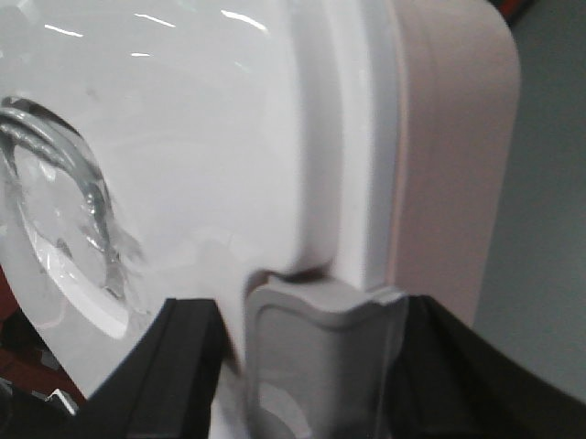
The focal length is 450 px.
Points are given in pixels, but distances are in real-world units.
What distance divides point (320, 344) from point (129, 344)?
0.467 ft

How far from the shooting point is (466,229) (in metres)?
0.112

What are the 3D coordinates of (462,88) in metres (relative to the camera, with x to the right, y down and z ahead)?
(0.034, -0.024, 0.092)

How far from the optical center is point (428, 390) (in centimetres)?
7.9

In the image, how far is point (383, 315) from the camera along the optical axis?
9.0cm

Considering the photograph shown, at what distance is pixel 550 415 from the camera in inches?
2.58

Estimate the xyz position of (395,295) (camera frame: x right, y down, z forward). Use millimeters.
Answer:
(21, 19, 93)

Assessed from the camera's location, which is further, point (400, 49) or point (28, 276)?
point (28, 276)

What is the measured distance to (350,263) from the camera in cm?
9.3

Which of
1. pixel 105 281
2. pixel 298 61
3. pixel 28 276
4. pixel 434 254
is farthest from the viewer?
pixel 28 276

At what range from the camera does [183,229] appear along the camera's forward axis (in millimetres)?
123

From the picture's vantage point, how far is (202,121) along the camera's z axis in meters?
0.101

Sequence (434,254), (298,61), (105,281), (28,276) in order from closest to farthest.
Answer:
(298,61) → (434,254) → (105,281) → (28,276)

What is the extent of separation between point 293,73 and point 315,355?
0.176 feet

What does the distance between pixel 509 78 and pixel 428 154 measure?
0.094ft

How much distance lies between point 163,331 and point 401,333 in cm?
4.8

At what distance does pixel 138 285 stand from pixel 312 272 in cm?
8.8

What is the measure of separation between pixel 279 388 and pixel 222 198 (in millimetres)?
45

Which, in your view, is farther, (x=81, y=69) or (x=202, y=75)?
(x=81, y=69)

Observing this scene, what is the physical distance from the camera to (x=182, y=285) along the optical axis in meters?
0.132

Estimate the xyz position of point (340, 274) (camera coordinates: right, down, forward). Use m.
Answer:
(0.010, 0.015, 0.095)

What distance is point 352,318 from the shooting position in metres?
0.085
